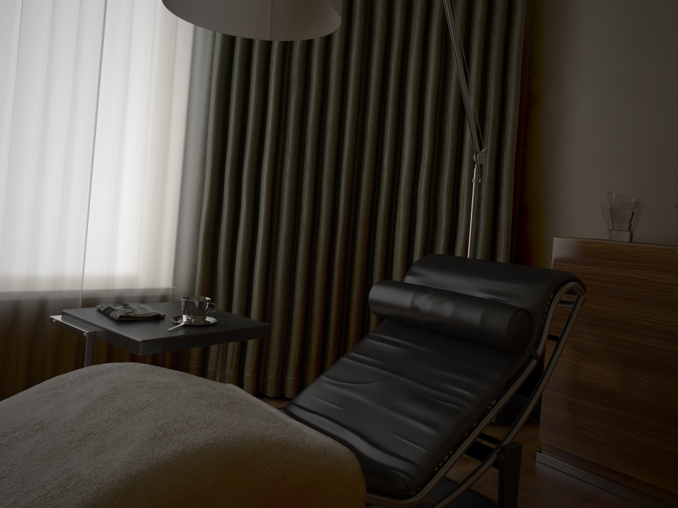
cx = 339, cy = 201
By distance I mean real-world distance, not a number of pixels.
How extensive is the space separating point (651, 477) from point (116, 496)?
6.03 feet

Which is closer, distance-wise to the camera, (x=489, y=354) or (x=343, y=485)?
(x=343, y=485)

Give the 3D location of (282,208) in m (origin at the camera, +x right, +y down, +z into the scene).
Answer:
(-0.27, 0.03, 2.83)

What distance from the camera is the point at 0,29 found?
2370 mm

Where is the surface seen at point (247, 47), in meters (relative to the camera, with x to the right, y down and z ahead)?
(-0.45, -0.76, 2.88)

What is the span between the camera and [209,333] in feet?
6.01

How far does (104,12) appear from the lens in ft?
8.58

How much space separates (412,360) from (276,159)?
1401 millimetres

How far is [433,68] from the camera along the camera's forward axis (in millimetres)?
2807

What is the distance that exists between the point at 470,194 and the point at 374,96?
659 mm

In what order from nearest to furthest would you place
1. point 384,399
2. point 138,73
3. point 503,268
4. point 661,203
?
1. point 384,399
2. point 503,268
3. point 661,203
4. point 138,73

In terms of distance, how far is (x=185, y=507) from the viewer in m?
0.95

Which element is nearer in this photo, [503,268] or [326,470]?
[326,470]

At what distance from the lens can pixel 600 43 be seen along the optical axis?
2.69 m

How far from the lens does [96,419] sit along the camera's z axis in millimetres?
1127

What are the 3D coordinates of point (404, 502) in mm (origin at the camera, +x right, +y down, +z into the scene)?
(149, 683, 1326)

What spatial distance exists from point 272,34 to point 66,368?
71.0 inches

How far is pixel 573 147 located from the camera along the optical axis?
2.76 metres

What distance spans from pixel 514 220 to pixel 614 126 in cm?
66

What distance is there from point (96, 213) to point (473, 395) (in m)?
1.89

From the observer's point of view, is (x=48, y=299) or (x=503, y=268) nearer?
(x=503, y=268)

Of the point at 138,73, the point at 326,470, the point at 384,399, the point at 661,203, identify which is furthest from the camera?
the point at 138,73

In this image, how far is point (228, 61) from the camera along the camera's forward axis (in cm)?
290
